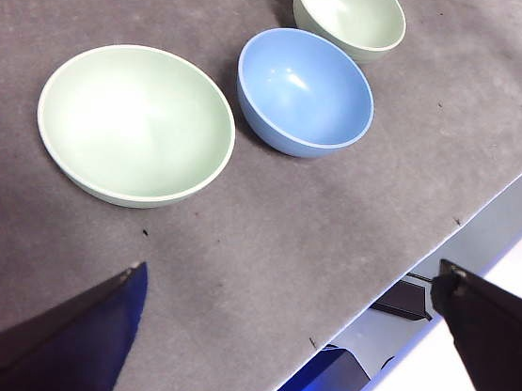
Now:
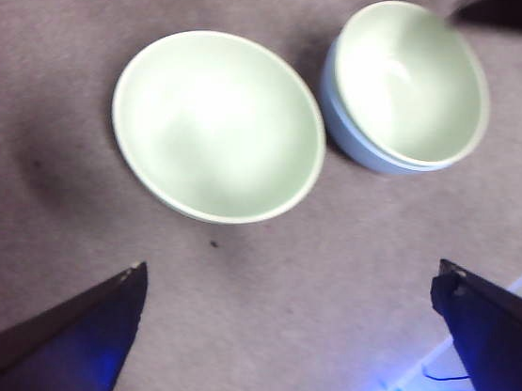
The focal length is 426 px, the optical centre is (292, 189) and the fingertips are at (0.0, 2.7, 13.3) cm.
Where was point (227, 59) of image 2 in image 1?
[145, 68]
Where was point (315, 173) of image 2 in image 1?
[230, 150]
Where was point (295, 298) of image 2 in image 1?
[226, 273]
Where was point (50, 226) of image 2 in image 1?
out of view
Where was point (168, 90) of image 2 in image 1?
[93, 99]
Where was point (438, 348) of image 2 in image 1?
[364, 308]
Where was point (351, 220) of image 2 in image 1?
[275, 203]
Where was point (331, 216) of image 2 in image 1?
[256, 201]
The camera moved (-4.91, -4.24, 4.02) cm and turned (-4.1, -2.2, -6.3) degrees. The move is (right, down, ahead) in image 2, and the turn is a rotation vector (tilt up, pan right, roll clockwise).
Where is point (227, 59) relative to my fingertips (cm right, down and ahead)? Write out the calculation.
Same point in image 1: (145, 68)
Lens distortion: small
Without the rotation = (145, 68) rotated by (4.1, 2.2, 6.3) degrees = (176, 21)
Disparity in x = 176 - 227 = -51 px
Pixels from centre = 176 - 292 = -116 px
Depth = (focal length × move right - pixels from centre × move ahead) / disparity = (426 × (-4.91) - (-116) × 4.02) / (-51) = (-2091.66 - (-466.32)) / (-51) = -1625.34 / (-51) = 31.9 cm
Right of the camera = (x - centre x) × depth / focal length = (227 - 292) × 31.9 / 426 = -4.9 cm
Down from the camera = (y - centre y) × depth / focal length = (59 - 189) × 31.9 / 426 = -9.7 cm
From the fingertips = (right, down, depth) - fingertips = (-4.9, -9.7, 31.9) - (0.0, 2.7, 13.3) = (-4.9, -12.4, 18.6) cm
Between the fingers? no
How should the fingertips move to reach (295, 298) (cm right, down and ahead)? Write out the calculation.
Same point in image 1: (226, 273)
Lens distortion: small
Without the rotation = (226, 273) rotated by (4.1, 2.2, 6.3) degrees = (236, 235)
Disparity in y = 235 - 298 = -63 px
Pixels from centre = 235 - 189 = 46 px
Depth = (focal length × move down - pixels from centre × move ahead) / disparity = (426 × (-4.24) - 46 × 4.02) / (-63) = (-1806.24 - 184.92) / (-63) = -1991.16 / (-63) = 31.6 cm
Right of the camera = (x - centre x) × depth / focal length = (295 - 292) × 31.6 / 426 = 0.2 cm
Down from the camera = (y - centre y) × depth / focal length = (298 - 189) × 31.6 / 426 = 8.1 cm
From the fingertips = (right, down, depth) - fingertips = (0.2, 8.1, 31.6) - (0.0, 2.7, 13.3) = (0.2, 5.4, 18.3) cm
Between the fingers? no
